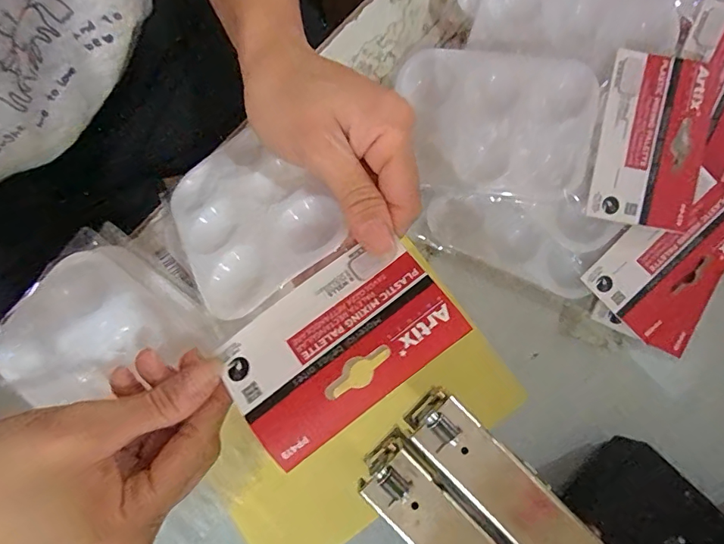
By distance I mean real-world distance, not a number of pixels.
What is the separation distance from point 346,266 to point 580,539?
15.1 centimetres

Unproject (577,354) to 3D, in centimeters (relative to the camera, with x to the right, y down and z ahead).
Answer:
(14.5, 5.6, 30.5)

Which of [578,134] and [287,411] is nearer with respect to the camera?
[287,411]

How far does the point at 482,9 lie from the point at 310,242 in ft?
0.672

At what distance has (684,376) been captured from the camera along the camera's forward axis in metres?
0.296

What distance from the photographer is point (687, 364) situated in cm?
29.7

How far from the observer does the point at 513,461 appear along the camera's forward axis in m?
0.188

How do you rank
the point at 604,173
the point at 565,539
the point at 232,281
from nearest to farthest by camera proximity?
the point at 565,539, the point at 232,281, the point at 604,173

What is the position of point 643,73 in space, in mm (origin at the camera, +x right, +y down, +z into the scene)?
(167, -117, 274)

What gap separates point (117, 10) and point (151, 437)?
220 millimetres

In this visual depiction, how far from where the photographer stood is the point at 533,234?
29.9 cm

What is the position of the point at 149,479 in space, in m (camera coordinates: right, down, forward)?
(-0.085, 0.084, 0.189)

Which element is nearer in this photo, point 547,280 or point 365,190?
point 365,190

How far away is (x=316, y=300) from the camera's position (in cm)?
21.2

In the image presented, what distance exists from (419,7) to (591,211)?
8.03 inches

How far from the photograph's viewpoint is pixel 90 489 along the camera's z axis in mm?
178

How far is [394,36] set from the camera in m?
0.357

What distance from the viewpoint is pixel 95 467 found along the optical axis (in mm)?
183

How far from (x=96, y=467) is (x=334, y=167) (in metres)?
0.153

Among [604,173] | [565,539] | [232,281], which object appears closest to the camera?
[565,539]

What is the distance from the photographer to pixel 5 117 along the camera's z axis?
9.74 inches

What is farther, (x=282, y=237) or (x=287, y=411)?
(x=282, y=237)

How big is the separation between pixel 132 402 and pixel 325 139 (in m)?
0.135
